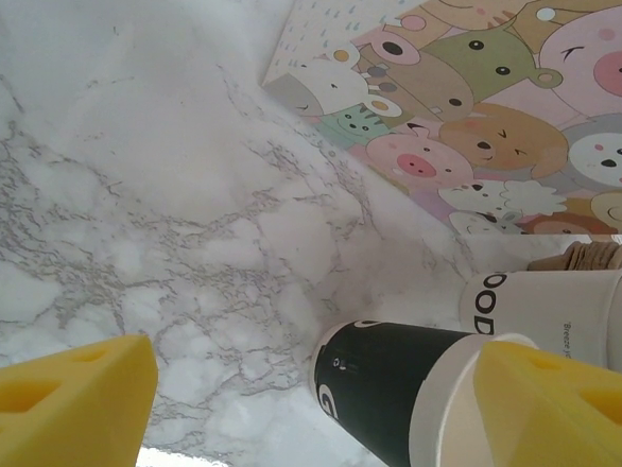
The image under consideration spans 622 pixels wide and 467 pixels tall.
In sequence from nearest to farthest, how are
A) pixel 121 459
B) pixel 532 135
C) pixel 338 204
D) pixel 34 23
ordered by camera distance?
pixel 121 459 < pixel 34 23 < pixel 532 135 < pixel 338 204

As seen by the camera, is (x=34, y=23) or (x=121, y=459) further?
(x=34, y=23)

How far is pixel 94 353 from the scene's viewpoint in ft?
0.265

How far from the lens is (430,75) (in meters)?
0.176

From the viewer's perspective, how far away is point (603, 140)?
0.179 m

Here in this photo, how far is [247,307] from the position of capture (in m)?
0.230

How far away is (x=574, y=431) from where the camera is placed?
0.196 feet

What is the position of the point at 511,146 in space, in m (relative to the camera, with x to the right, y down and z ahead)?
(0.101, -0.044, 0.208)

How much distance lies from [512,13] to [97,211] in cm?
18.1

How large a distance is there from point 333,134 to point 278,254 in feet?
0.263

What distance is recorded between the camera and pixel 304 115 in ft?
0.795

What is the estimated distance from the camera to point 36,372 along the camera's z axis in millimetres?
73

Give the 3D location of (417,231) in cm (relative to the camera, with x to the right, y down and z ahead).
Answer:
(8.1, -0.1, 31.4)

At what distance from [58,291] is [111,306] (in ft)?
0.074

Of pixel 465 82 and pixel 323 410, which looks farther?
pixel 323 410

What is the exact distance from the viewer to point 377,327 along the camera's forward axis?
0.753ft

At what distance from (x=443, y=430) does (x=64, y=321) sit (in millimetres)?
164
